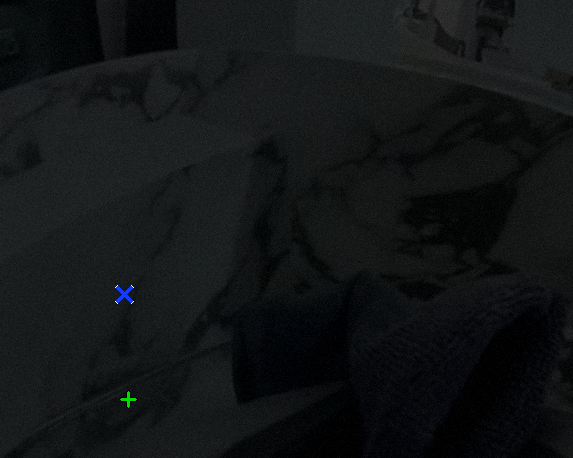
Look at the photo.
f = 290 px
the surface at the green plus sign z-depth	0.136 m
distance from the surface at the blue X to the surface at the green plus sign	0.060 m
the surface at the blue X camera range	0.121 m
